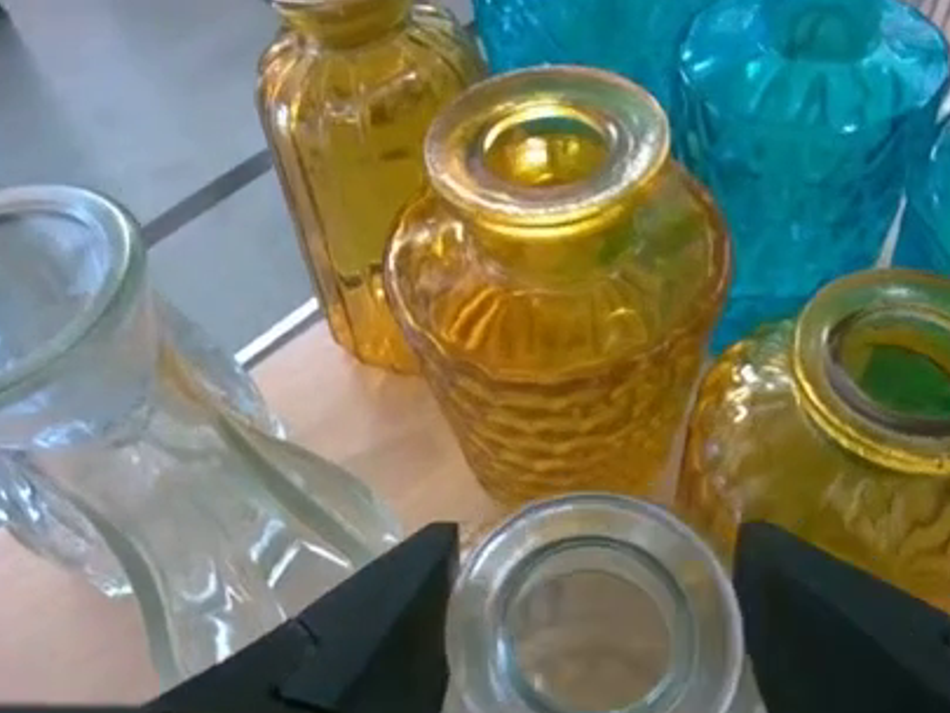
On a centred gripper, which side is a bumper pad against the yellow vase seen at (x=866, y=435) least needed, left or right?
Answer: left
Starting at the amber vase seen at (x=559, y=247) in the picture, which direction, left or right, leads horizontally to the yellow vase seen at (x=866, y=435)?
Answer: right
